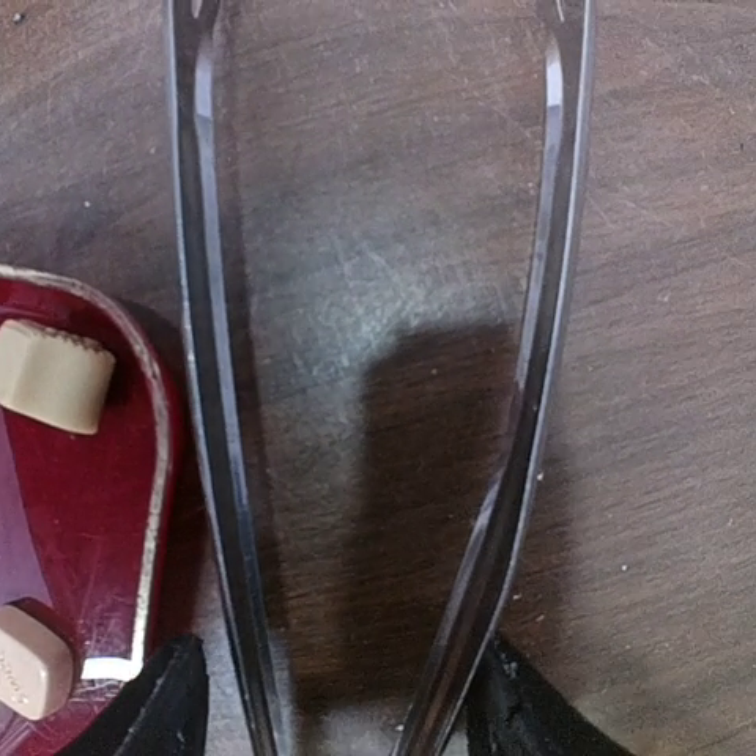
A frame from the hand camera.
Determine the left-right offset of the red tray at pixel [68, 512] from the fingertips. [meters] left by 0.061 m
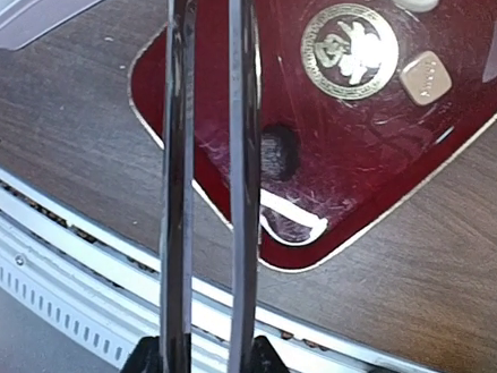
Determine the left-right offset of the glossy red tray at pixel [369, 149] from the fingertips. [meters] right by 0.096 m
